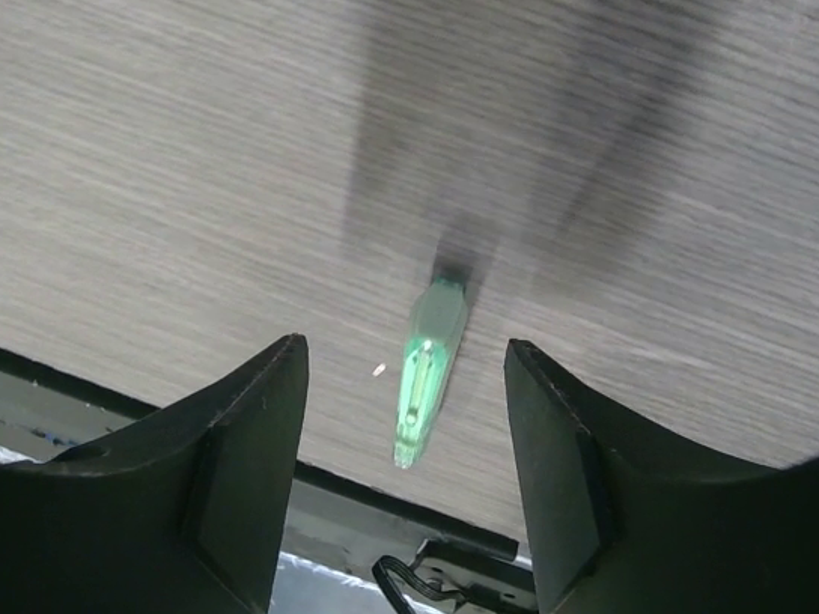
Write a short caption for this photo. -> Robot gripper above a small green object
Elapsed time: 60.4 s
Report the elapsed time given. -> 60.4 s
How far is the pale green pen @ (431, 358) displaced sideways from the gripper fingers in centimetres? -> 0.7 cm right
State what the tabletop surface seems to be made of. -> It seems to be wood or a wood-grain laminate.
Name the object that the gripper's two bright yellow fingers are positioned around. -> The gripper's fingers are black, not yellow, and they are on either side of a slim green object.
